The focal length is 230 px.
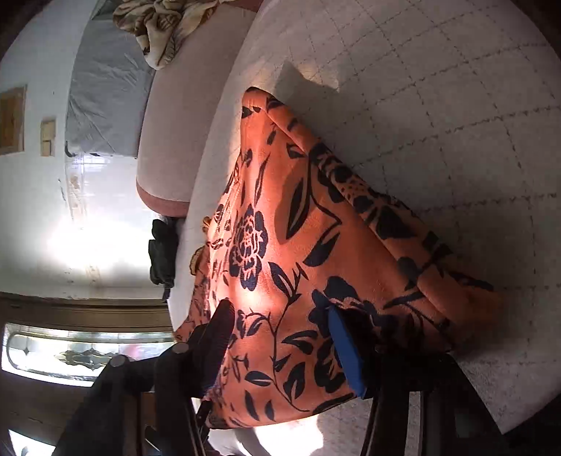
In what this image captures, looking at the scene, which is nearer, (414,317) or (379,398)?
(379,398)

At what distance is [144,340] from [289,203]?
1.43 m

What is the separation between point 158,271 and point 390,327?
0.84 m

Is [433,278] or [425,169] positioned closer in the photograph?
[433,278]

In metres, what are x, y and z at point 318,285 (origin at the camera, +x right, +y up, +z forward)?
(0.020, -0.030, 0.113)

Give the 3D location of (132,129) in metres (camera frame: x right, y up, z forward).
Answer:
(-0.511, 0.353, 0.601)

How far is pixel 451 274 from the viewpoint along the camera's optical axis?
2.39 inches

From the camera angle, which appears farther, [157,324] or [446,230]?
[157,324]

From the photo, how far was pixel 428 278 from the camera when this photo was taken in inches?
2.51

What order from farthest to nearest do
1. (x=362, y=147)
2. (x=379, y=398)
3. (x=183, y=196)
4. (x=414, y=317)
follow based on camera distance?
1. (x=183, y=196)
2. (x=362, y=147)
3. (x=414, y=317)
4. (x=379, y=398)

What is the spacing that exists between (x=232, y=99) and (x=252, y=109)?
0.820 feet

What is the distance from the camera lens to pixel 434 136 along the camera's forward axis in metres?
0.09

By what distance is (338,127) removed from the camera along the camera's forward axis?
0.14 m

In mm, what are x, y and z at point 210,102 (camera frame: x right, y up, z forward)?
(-187, 344, 520)

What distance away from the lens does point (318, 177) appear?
0.12 m

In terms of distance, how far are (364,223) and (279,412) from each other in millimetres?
142

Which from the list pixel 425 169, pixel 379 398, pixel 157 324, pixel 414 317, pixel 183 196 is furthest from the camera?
pixel 157 324

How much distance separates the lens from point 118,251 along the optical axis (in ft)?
3.45

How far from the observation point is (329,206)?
0.11 metres

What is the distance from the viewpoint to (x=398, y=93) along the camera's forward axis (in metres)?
0.10

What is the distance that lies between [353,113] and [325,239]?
9.0 cm

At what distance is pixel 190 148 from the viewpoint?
59.3cm

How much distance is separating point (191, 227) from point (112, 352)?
1.08 metres
